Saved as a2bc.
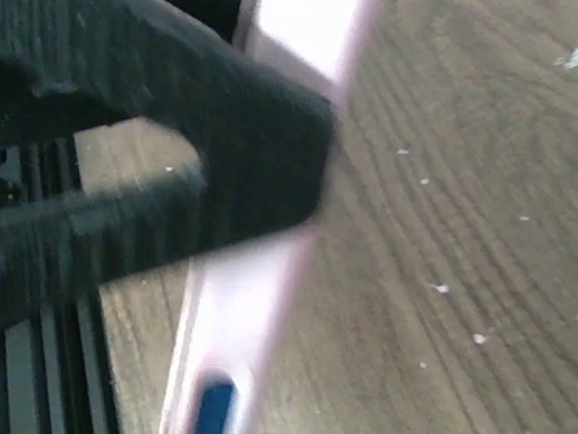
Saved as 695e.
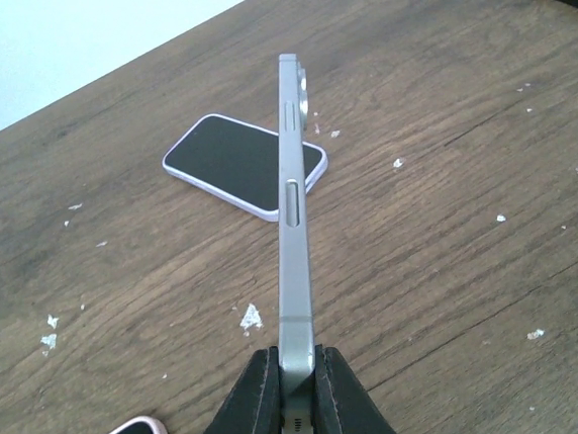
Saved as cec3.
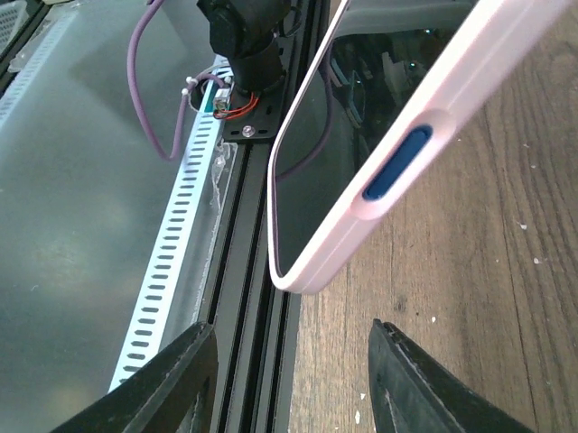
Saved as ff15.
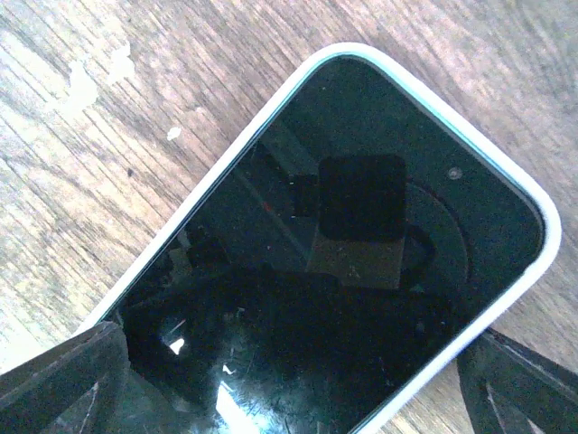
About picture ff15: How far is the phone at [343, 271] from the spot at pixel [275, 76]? 5.7 centimetres
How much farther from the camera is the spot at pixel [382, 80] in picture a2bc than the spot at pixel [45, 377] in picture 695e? 12.5 centimetres
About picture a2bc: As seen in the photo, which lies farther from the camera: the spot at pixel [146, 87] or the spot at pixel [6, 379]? the spot at pixel [6, 379]
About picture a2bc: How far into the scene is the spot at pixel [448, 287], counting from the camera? 31.8 centimetres
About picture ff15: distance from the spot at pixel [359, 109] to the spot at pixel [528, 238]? 5.2 centimetres
